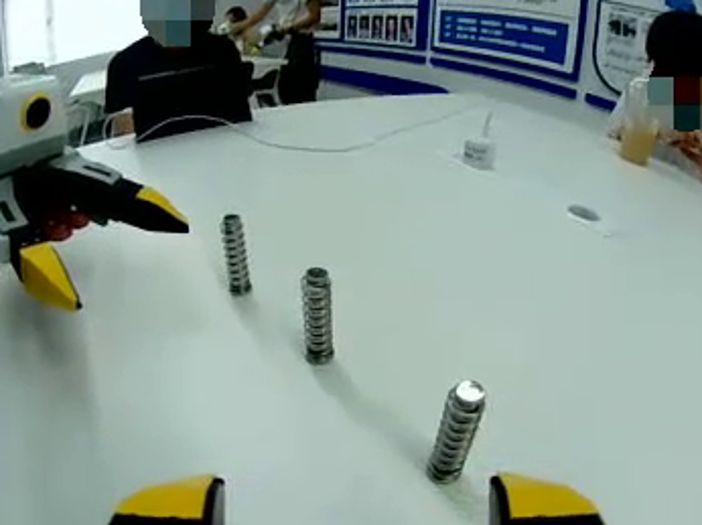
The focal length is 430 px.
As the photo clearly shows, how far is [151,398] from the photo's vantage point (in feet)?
0.69

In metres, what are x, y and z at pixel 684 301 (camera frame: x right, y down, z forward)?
(0.303, 0.032, 0.301)

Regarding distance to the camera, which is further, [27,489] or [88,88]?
[88,88]

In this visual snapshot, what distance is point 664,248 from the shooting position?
38.8cm

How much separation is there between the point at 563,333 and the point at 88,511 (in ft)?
0.99

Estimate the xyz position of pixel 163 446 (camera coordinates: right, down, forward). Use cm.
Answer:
(-9.4, 9.1, 18.4)

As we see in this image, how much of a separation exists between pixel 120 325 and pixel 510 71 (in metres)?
2.64

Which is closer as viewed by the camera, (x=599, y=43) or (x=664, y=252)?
(x=664, y=252)

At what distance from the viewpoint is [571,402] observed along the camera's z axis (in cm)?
21.4

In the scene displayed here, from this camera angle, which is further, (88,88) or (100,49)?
(100,49)

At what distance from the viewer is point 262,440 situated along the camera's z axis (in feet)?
0.64

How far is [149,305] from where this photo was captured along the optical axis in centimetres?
28.5

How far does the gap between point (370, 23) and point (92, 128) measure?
2425mm

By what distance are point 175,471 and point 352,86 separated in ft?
13.18

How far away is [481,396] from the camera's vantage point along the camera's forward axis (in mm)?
148

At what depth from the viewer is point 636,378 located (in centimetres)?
22.7

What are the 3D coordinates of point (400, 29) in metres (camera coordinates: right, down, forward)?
(0.380, -1.833, 2.987)

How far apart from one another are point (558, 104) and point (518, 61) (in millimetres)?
374

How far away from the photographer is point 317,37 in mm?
4007

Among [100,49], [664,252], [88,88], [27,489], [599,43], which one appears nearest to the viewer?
[27,489]

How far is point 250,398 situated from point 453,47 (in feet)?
9.72

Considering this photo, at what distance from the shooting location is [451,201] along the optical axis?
1.490 feet

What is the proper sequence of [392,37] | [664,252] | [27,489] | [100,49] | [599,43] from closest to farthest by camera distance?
[27,489]
[664,252]
[599,43]
[392,37]
[100,49]
